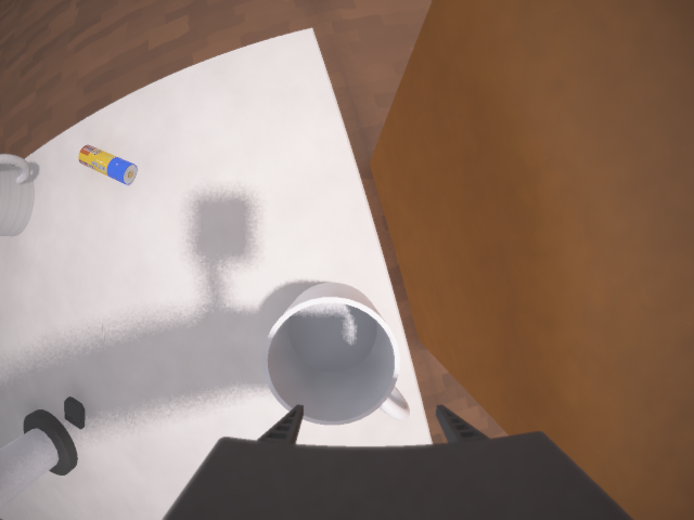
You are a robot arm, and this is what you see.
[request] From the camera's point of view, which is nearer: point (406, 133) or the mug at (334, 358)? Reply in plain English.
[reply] Of point (406, 133) and the mug at (334, 358), the camera is closer to the mug at (334, 358).
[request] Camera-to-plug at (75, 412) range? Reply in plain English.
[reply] The camera sees the plug at (75, 412) at a depth of 26.6 cm.
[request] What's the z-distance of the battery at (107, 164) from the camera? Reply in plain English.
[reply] Measured from the camera, the battery at (107, 164) is 25.5 cm away.
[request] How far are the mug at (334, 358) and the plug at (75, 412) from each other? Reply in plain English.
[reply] Between the mug at (334, 358) and the plug at (75, 412), the distance is 30.3 cm.
